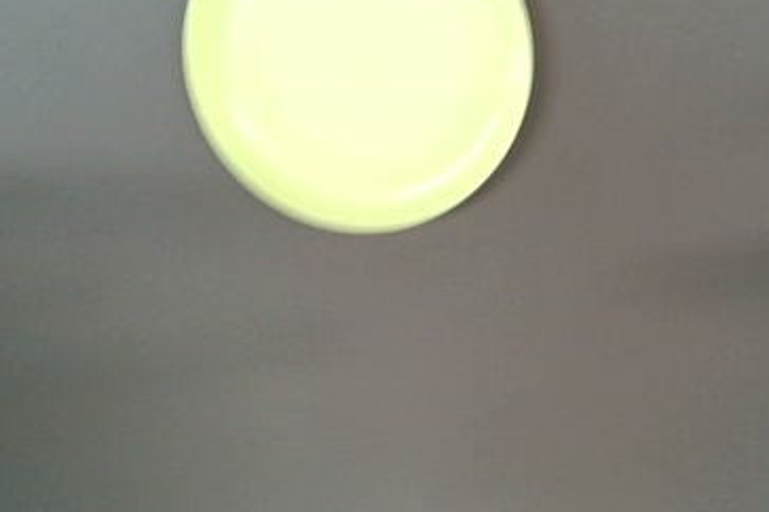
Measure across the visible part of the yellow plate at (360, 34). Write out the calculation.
Physical size ≈ 18.4 cm
Edges: (184, 52), (531, 52)
Apparent size = 531 - 184 = 347 px
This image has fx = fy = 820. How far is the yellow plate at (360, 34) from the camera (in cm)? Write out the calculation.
Depth = focal length × physical size / apparent size = 820 × 18.4 / 347 = 43.5 cm
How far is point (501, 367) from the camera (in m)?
0.501
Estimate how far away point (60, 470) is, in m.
0.545
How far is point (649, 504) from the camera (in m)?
0.527
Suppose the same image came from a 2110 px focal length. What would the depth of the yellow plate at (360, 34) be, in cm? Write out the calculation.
Depth = focal length × physical size / apparent size = 2110 × 18.4 / 347 = 111.9 cm
